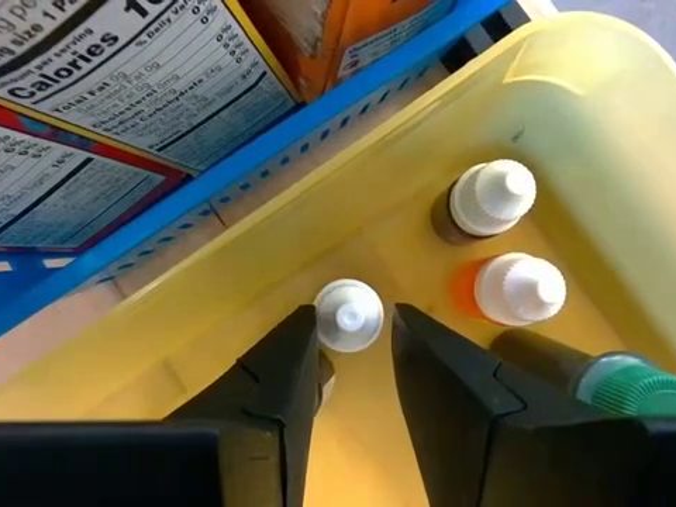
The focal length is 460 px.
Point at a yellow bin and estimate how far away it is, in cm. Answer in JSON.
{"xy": [604, 111], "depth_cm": 9.3}
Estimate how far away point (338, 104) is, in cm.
9.2
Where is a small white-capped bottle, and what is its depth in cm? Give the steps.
Position in the image: (347, 313)
Opposite edges: (349, 279), (349, 352)
Size in pixels = 352 − 279 = 73 px
Real size ≈ 1.7 cm
Distance from the camera = focal length × real size / size in pixels = 460 × 1.7 / 73 = 10.7 cm
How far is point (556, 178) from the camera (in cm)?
12.4
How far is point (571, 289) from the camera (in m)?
0.139
